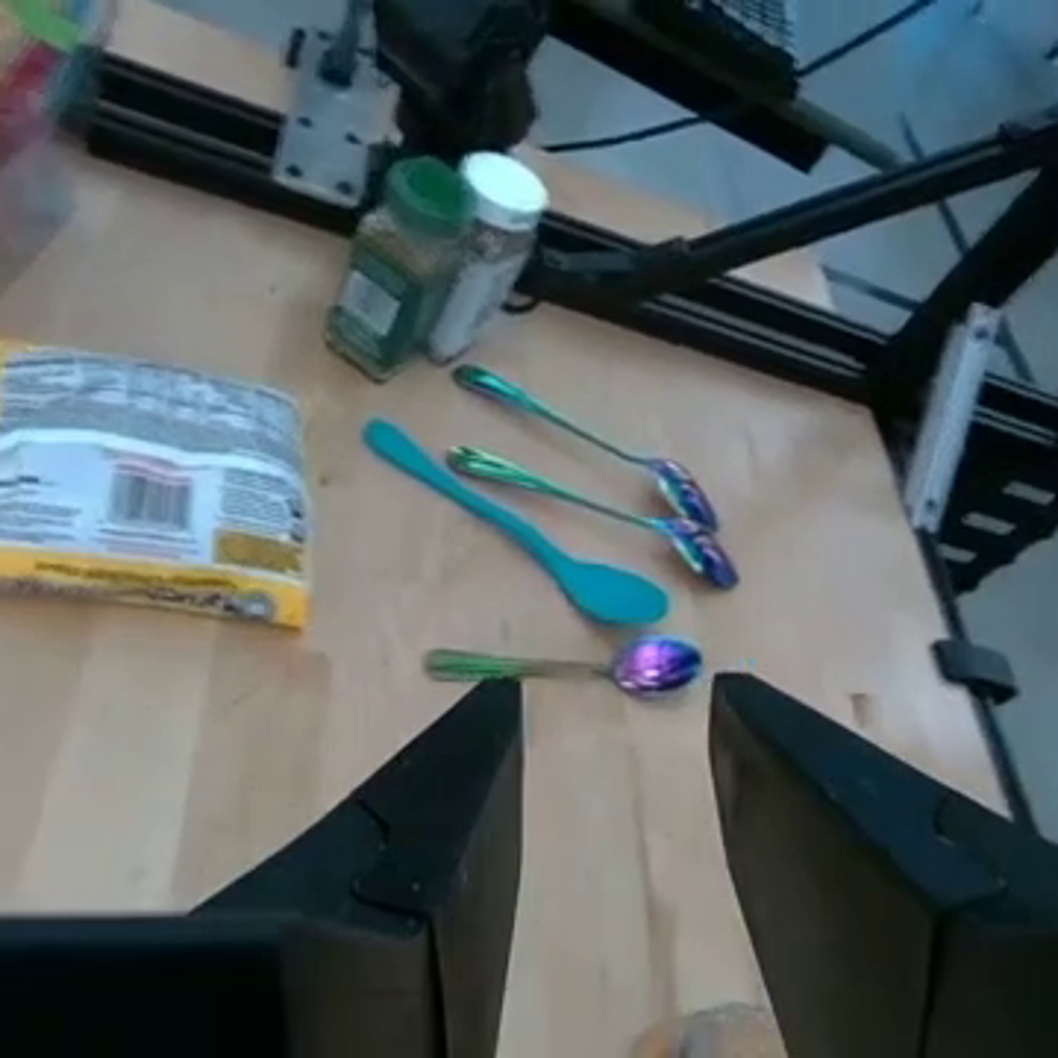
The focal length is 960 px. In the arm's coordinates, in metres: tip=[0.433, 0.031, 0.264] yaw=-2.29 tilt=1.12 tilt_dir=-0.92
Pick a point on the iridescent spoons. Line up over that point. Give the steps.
Iridescent spoons: pixel (586, 442)
Spot straight below the gripper: below the image
Offset right in the image ≈ 0.129 m
Offset up in the image ≈ 0.347 m
Image right, in the arm's axes = (cos(yaw), sin(yaw)) = (cos(-2.29), sin(-2.29)) = (-0.659, -0.752)
Image up, in the arm's axes = (-sin(yaw), cos(yaw)) = (0.752, -0.659)
Move = offset right × image right + offset up × image up = 0.129 × (-0.659, -0.752) + 0.347 × (0.752, -0.659) = (0.176, -0.326) m
Target = tip + move = (0.433, 0.031) + (0.176, -0.326) = (0.609, -0.295) m
Distance to move = √(0.176² + (-0.326)²) = 0.370 m
Lined up before the move (within 0.02 m)? 0.370 ≥ 0.02, so no
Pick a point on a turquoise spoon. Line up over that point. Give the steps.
Turquoise spoon: pixel (521, 530)
Spot straight below the gripper: below the image
Offset right in the image ≈ 0.089 m
Offset up in the image ≈ 0.264 m
Image right, in the arm's axes = (cos(yaw), sin(yaw)) = (cos(-2.29), sin(-2.29)) = (-0.659, -0.752)
Image up, in the arm's axes = (-sin(yaw), cos(yaw)) = (0.752, -0.659)
Move = offset right × image right + offset up × image up = 0.089 × (-0.659, -0.752) + 0.264 × (0.752, -0.659) = (0.140, -0.241) m
Target = tip + move = (0.433, 0.031) + (0.140, -0.241) = (0.573, -0.210) m
Distance to move = √(0.140² + (-0.241)²) = 0.279 m
Lined up before the move (within 0.02 m)? 0.279 ≥ 0.02, so no
